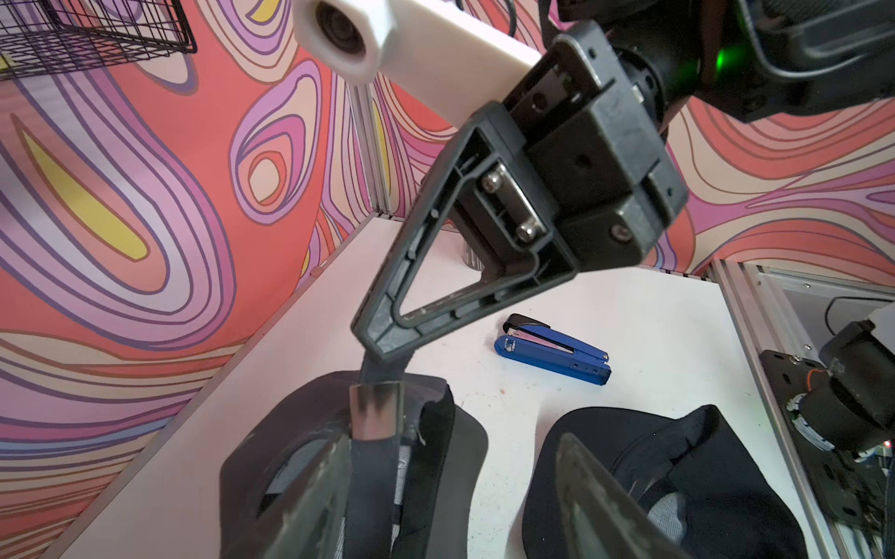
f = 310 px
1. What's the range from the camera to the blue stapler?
About 44.0 cm
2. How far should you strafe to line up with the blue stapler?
11.8 cm right
